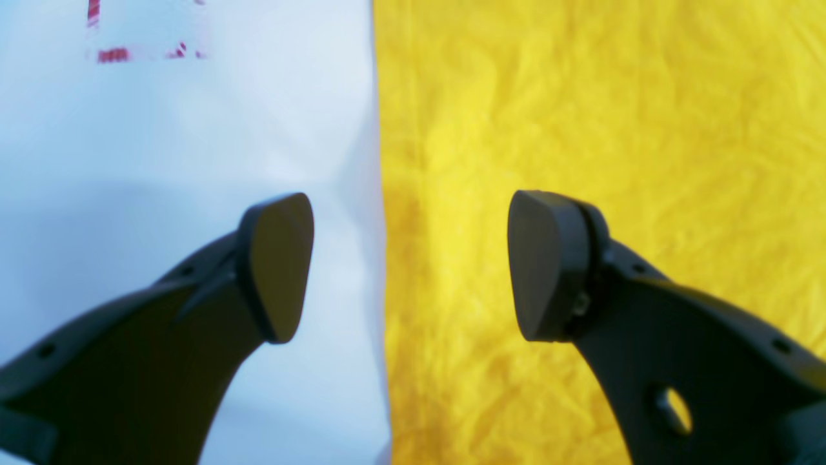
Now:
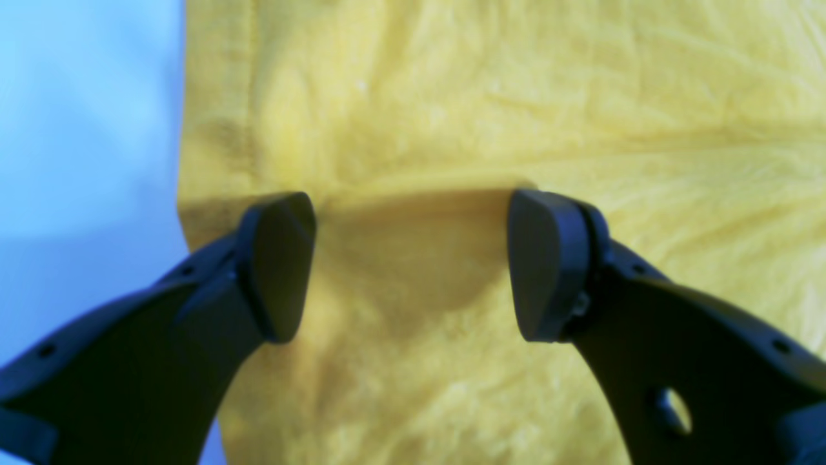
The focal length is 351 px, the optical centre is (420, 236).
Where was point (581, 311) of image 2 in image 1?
on the gripper
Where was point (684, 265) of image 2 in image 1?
[665, 261]
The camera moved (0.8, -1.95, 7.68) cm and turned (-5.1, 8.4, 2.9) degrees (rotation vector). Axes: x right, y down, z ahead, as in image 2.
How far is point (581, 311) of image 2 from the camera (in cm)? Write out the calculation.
In image 1: it moves with the camera, so can't triangulate
Depth ≈ 8.1 cm
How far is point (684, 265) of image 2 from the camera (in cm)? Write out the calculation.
In image 1: (665, 261)
Lens distortion: small
With the camera's turn undone = (665, 261) rotated by (5.1, -8.4, -2.9) degrees = (595, 219)
Shift in x = 595 − 684 = -89 px
Pixels from centre = 595 − 420 = 175 px
Depth = (focal length × move right − pixels from centre × move ahead) / shift = (351 × 0.8 − 175 × 7.68) / (-89) = (280.8 − 1344) / (-89) = -1063.2 / (-89) = 11.9 cm
